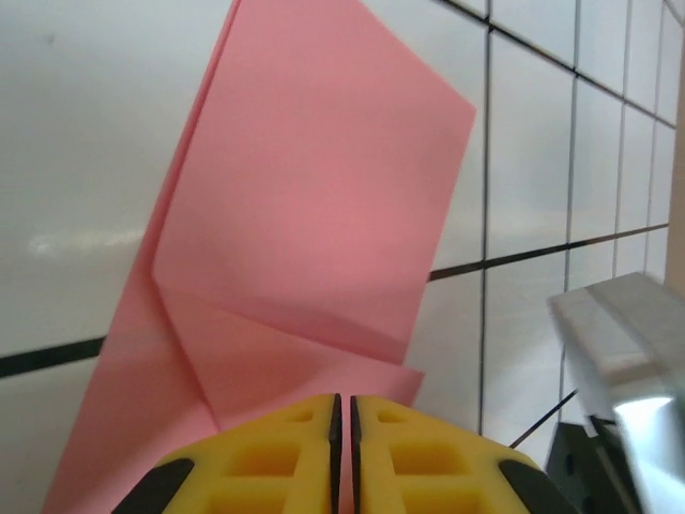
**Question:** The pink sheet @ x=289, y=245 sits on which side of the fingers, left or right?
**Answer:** left

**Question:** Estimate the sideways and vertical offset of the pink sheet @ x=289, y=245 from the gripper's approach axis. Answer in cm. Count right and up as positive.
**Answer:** (-1.5, 2.5)

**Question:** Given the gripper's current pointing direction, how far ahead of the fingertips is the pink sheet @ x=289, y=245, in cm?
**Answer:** 3.5

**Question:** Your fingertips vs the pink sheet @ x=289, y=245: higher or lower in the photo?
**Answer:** lower

